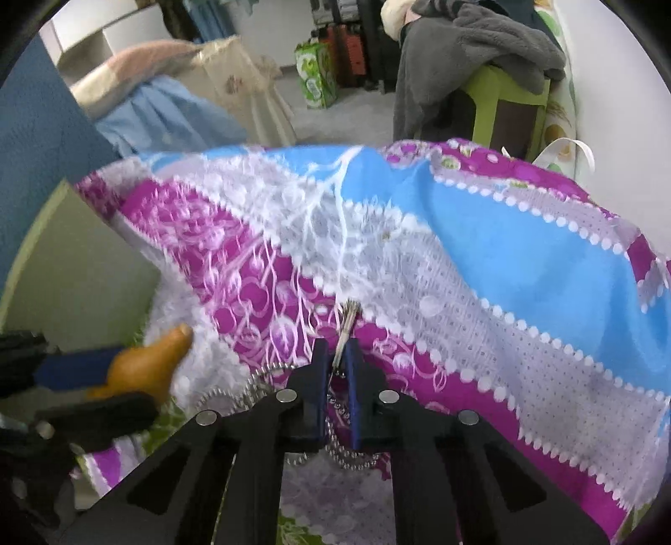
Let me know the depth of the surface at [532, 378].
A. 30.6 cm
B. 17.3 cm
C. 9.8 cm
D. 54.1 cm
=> C
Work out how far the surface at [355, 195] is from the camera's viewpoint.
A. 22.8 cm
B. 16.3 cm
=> B
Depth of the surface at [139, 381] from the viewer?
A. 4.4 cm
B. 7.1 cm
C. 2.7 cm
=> B
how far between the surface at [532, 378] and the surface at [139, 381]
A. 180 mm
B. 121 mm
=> A
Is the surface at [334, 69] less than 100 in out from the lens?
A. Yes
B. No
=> A
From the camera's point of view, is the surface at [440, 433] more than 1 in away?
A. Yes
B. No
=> A
